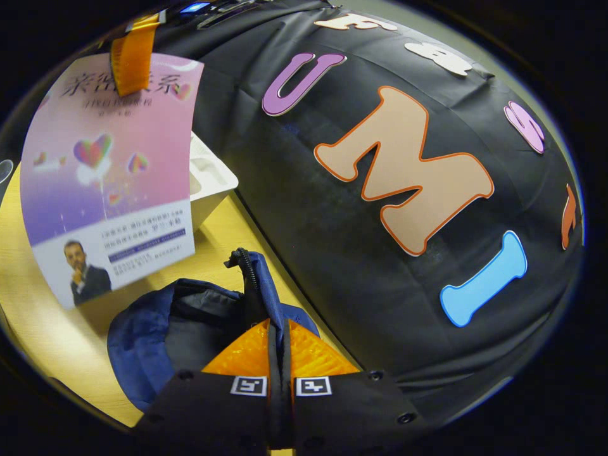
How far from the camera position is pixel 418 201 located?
389 mm

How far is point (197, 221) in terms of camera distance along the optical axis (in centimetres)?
38.0

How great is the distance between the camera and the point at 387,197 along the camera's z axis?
425 millimetres

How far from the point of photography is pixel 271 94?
487 mm

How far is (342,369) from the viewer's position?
7.3 cm

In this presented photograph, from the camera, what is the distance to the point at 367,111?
38.7cm

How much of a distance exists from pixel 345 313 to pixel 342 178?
0.416 metres

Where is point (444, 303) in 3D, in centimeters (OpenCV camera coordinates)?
(35.1, 20.1, 37.8)

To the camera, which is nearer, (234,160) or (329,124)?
(329,124)

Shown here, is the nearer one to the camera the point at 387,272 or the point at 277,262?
the point at 387,272

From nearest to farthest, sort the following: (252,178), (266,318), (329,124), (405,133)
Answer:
(266,318), (405,133), (329,124), (252,178)

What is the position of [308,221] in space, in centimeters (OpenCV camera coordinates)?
(1.3, -2.0, 54.9)

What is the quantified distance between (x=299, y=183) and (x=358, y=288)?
35.2 cm

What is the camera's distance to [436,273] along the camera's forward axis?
0.390 meters

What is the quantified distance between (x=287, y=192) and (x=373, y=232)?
0.269 metres

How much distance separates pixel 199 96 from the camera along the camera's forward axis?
0.559m

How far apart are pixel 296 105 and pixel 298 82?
0.087 m

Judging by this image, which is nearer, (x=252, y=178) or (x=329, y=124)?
(x=329, y=124)

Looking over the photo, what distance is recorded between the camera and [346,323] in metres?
0.533

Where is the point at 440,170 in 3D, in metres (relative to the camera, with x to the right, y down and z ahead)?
(0.293, -0.137, 0.345)

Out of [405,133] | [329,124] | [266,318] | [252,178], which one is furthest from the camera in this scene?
[252,178]

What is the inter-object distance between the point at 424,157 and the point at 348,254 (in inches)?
12.71

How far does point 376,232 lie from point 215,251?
399mm
